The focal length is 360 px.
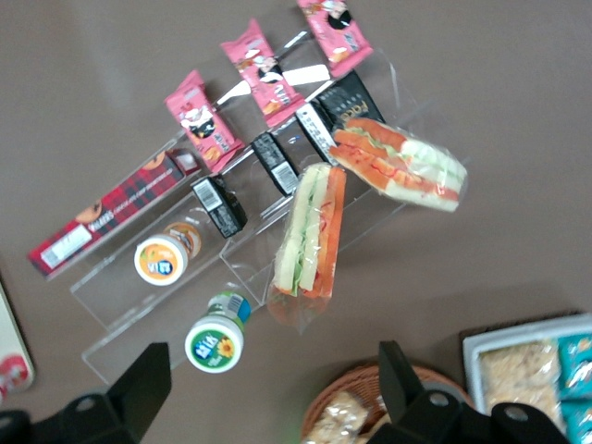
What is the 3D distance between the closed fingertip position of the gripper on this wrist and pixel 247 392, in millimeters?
535

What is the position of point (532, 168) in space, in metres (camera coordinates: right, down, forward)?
(0.347, -0.080, 0.527)

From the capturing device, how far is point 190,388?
623mm

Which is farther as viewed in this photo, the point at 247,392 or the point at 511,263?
the point at 247,392

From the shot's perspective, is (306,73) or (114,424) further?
(306,73)

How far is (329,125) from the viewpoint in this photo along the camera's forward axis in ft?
1.287

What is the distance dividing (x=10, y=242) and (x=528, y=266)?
2.730ft

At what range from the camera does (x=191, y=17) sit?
495mm

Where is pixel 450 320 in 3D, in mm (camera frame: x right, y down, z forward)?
(246, 161, 583)

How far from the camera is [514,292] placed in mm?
569

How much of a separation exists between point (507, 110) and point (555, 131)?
7.9cm

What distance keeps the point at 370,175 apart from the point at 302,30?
0.303m

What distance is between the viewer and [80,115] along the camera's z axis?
1.728 feet

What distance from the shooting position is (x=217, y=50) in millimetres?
503

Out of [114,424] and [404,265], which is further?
[404,265]

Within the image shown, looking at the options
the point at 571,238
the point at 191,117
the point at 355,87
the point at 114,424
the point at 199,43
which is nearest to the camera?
the point at 114,424

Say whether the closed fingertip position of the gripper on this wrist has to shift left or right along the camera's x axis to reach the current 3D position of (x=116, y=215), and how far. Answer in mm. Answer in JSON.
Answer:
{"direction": "left", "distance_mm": 219}

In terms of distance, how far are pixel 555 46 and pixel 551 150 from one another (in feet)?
0.467

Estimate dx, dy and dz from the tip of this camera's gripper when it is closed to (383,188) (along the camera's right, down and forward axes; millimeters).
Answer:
(77, -81, 133)

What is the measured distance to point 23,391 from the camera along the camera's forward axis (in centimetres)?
63.2

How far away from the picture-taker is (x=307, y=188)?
0.360 metres

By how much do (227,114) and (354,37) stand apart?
20.6 centimetres

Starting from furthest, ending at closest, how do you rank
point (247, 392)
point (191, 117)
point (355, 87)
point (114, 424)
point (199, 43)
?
point (247, 392), point (199, 43), point (191, 117), point (355, 87), point (114, 424)

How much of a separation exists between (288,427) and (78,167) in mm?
563

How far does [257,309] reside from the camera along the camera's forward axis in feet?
1.924

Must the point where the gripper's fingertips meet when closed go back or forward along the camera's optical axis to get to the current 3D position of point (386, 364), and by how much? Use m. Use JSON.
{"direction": "back", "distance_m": 0.030}

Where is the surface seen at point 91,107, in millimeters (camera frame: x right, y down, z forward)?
(-310, -171, 524)
